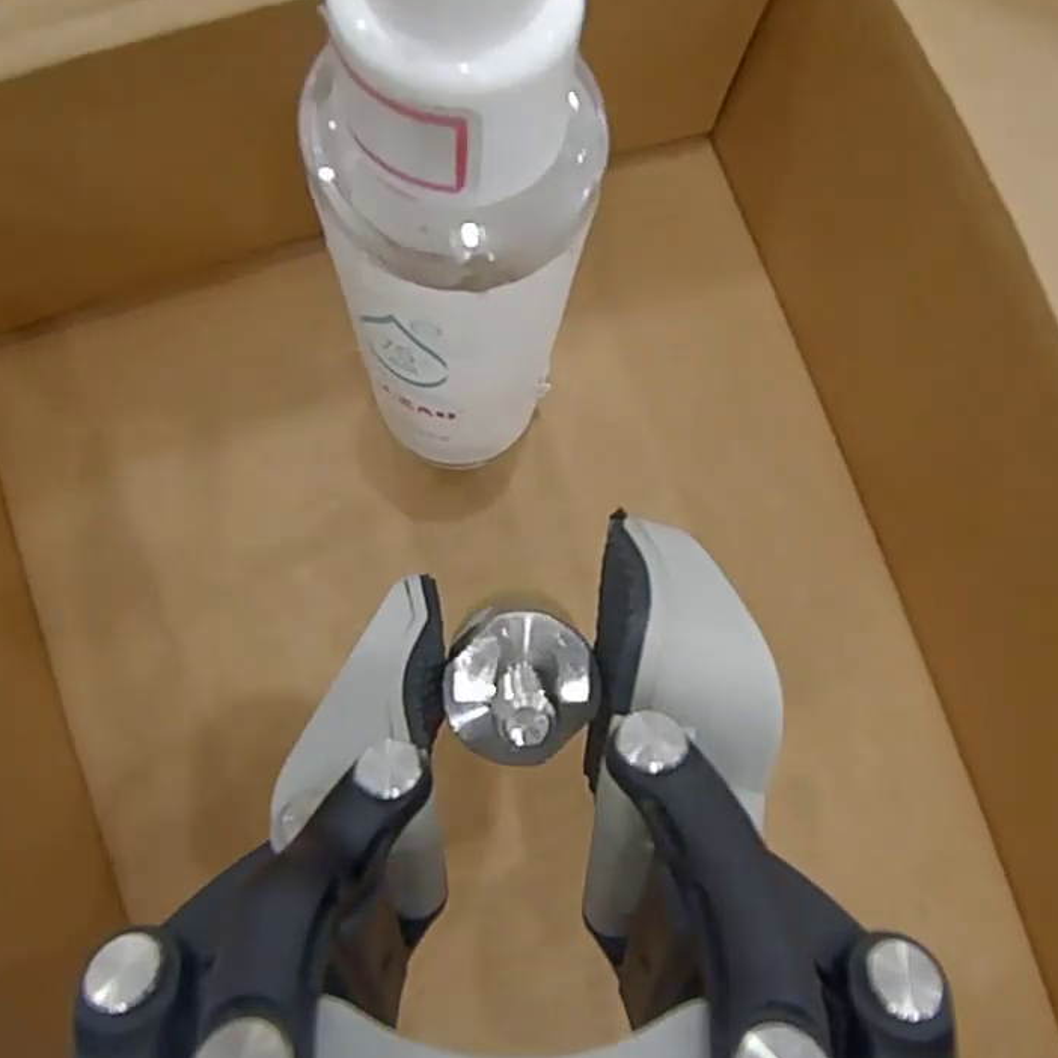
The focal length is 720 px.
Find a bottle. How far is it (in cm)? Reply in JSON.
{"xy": [449, 175], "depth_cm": 7.9}
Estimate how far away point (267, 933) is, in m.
0.068
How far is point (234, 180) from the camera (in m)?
0.155
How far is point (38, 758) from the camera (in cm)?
15.1
